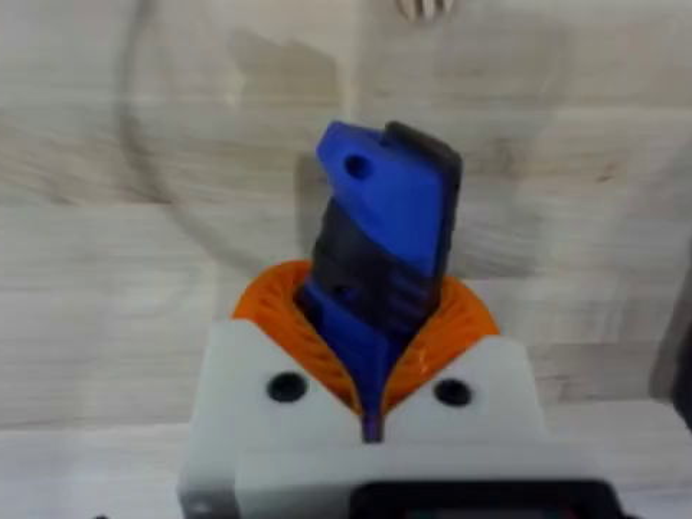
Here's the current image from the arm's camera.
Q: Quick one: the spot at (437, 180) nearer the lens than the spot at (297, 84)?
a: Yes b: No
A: a
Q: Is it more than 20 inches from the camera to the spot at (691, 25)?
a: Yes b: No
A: b
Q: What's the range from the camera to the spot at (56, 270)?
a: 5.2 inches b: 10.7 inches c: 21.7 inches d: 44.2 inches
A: b
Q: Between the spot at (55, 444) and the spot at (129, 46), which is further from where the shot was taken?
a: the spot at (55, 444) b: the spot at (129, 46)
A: a
